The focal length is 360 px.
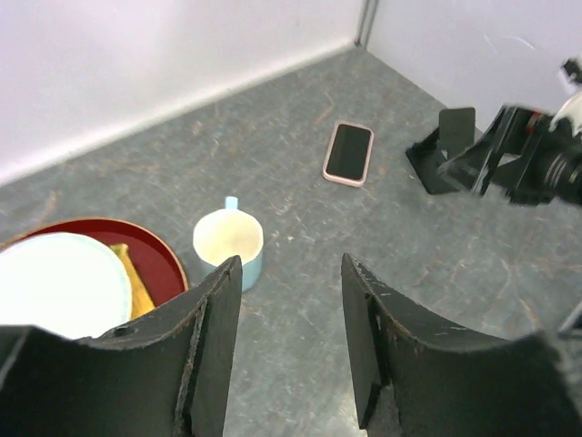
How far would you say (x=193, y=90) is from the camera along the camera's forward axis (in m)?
0.719

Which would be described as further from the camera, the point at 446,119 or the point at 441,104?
the point at 441,104

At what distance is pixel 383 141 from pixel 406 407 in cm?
68.8

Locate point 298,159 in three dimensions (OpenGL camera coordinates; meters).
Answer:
(0.005, 0.110, -0.661)

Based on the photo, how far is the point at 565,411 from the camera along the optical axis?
31 millimetres

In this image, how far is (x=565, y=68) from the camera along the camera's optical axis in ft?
1.169

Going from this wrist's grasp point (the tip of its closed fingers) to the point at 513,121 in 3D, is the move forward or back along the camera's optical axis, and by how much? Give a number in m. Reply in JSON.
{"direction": "forward", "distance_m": 0.209}

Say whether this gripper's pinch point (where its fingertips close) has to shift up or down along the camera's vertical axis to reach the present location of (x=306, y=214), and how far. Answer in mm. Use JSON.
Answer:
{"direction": "up", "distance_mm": 27}

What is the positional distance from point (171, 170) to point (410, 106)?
52.2 centimetres

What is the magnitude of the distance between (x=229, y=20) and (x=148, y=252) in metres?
0.457

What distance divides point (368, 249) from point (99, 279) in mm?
379

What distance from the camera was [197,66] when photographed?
2.262 ft

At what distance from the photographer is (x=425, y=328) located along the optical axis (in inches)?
2.99

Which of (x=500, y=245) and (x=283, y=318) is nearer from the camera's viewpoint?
(x=283, y=318)

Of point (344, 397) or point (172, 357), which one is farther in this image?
point (344, 397)

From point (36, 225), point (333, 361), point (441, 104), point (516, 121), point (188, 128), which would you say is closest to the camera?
point (516, 121)

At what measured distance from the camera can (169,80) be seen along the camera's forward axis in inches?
26.37

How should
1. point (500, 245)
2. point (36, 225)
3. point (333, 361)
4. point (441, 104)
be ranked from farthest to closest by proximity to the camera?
point (441, 104), point (500, 245), point (36, 225), point (333, 361)

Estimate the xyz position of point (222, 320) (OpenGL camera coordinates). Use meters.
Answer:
(-0.022, -0.031, -0.107)

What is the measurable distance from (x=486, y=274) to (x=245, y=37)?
0.625 metres

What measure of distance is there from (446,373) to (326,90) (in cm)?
80.0

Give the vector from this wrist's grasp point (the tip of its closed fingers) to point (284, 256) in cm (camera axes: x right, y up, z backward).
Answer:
(-1.7, -3.7, -39.6)

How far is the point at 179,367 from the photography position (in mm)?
70

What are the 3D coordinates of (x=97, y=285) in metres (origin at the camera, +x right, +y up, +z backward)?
(-0.238, -0.079, -0.424)

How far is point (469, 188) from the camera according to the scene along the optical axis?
0.406 meters

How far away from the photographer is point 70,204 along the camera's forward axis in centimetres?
56.2

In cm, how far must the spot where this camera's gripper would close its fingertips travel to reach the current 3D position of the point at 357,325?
4.6
